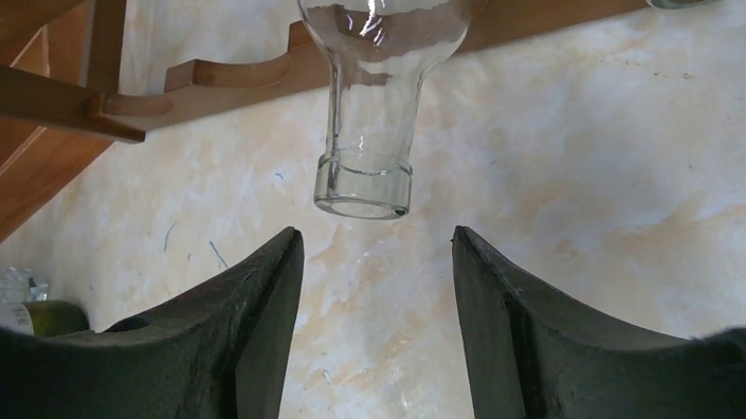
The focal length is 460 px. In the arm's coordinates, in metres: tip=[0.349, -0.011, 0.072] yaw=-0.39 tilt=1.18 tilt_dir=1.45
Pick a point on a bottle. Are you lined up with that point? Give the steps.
Bottle: pixel (49, 319)
Where the gripper would land if lowered vertically: (455, 248)
Error right in the picture ~ -0.308 m
Error up in the picture ~ -0.041 m
Picture right, in the arm's axes = (cos(yaw), sin(yaw)) = (cos(-0.39), sin(-0.39)) = (0.925, -0.380)
Picture up, in the arm's axes = (-sin(yaw), cos(yaw)) = (0.380, 0.925)
Move = error right * picture right + error up * picture up = -0.308 * (0.925, -0.380) + (-0.041) * (0.380, 0.925) = (-0.300, 0.079) m
New position = tip + move = (0.349, -0.011) + (-0.300, 0.079) = (0.049, 0.068) m
Distance to move = sqrt((-0.300)**2 + 0.079**2) = 0.310 m
Lined up (within 0.02 m)? 0.310 >= 0.02, so no
